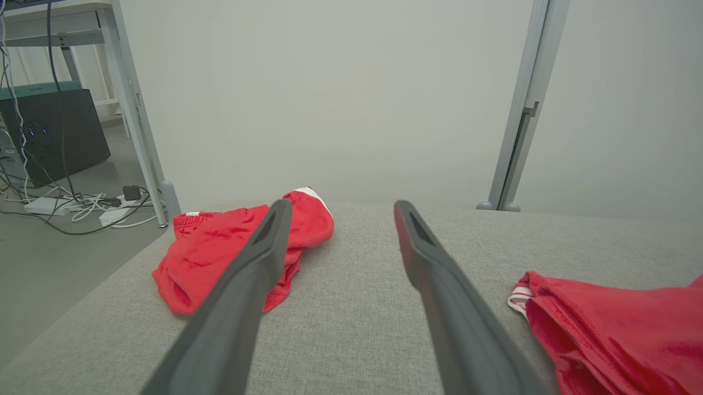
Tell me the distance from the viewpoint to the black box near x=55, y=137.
about 137.7 cm

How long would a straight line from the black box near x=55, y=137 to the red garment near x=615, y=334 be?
about 220.4 cm

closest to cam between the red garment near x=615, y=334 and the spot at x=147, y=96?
the red garment near x=615, y=334

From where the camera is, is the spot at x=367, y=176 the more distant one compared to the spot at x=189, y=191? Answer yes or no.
no

